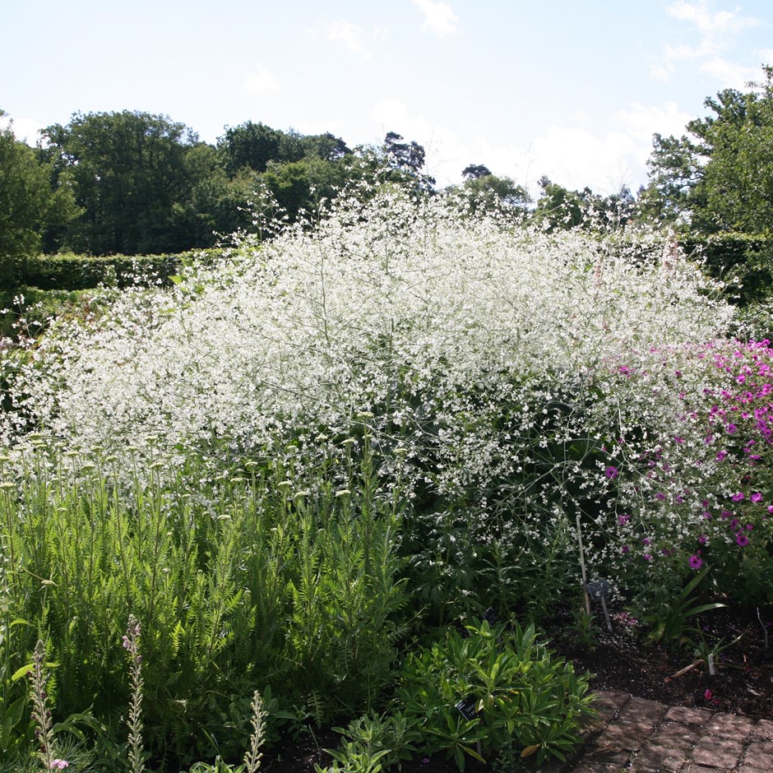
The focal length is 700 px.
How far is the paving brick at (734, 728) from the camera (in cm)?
284.6
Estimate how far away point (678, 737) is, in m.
2.750
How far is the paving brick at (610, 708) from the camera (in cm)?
294.7
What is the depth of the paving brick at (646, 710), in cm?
292.2
